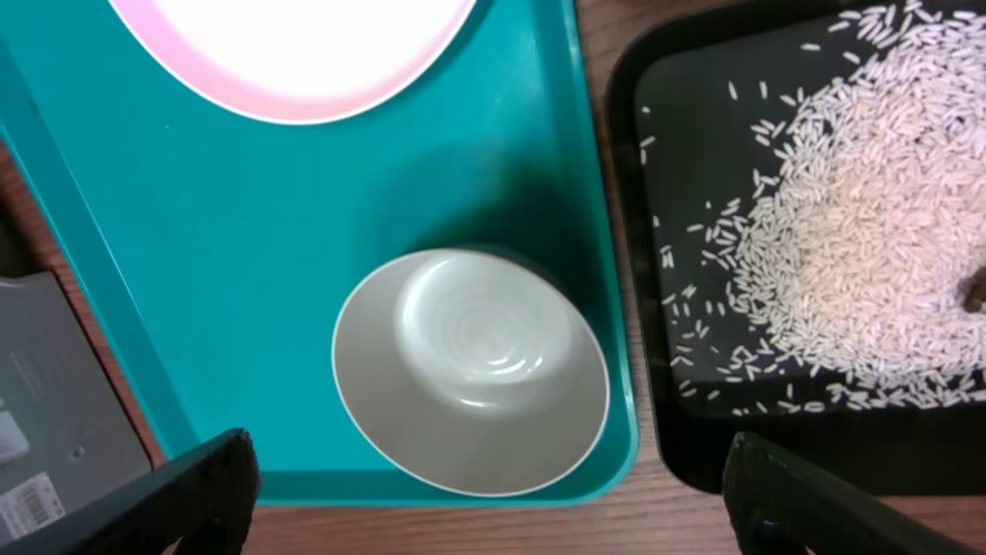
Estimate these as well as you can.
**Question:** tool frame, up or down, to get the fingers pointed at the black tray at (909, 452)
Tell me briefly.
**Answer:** Move down.

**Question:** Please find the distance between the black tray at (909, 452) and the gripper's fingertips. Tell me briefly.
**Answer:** The black tray at (909, 452) is 23 cm away.

